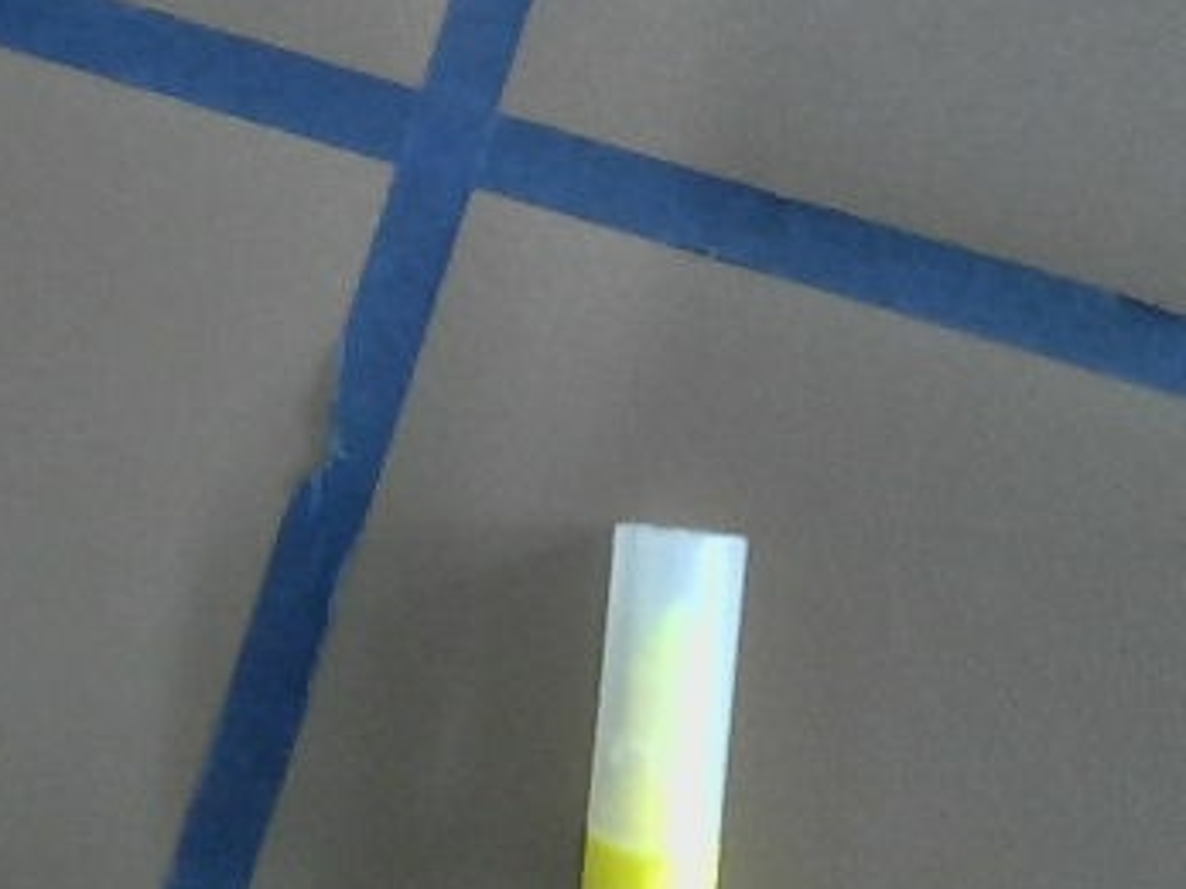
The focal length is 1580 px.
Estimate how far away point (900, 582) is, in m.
0.193
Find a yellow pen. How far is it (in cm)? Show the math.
Pixel: (678, 579)
Endpoints: (588, 833), (714, 844)
Apparent span = sqrt((714 - 588)^2 + (844 - 833)^2) = 126 px
True span ≈ 1.4 cm
Distance from the camera = focal length * true span / apparent span = 1580 * 1.4 / 126 = 17.6 cm
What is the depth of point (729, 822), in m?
0.192
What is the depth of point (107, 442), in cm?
19.9
